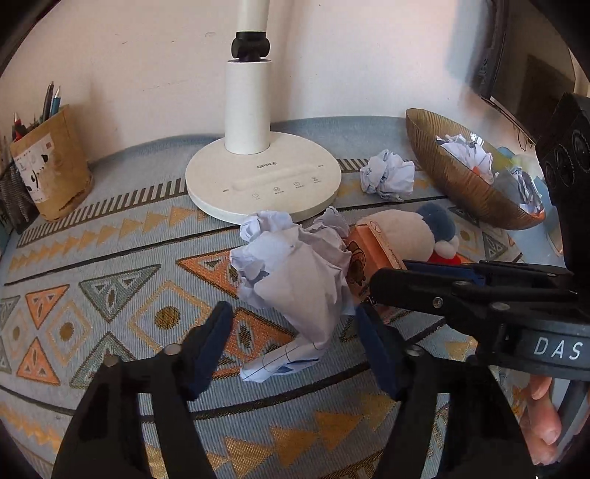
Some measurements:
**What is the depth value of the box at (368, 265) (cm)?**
12.5 cm

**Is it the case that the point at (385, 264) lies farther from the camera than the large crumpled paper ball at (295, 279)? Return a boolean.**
true

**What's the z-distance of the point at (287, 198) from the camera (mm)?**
182 mm

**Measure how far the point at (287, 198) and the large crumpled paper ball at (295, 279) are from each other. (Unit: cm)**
10.4 cm

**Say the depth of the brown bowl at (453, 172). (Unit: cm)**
18.5 cm

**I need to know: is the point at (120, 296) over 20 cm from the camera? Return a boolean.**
false

